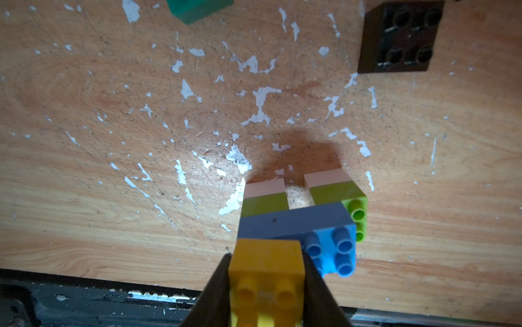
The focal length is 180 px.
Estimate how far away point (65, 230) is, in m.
0.164
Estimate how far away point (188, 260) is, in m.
0.179
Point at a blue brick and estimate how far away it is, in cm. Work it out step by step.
Location: (321, 226)
Edge pixels: (237, 237), (355, 239)
Size in the image = √((355 − 237)² + (239 − 237)²) = 118 px
True size ≈ 6.2 cm
Distance from the camera = focal length × true size / size in the image = 180 × 6.2 / 118 = 9.5 cm
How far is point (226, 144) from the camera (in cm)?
13.8
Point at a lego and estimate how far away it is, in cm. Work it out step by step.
Location: (267, 263)
Edge pixels: (229, 282), (304, 282)
Size in the image = 304 − 229 = 75 px
True size ≈ 3.0 cm
Distance from the camera = focal length × true size / size in the image = 180 × 3.0 / 75 = 7.2 cm
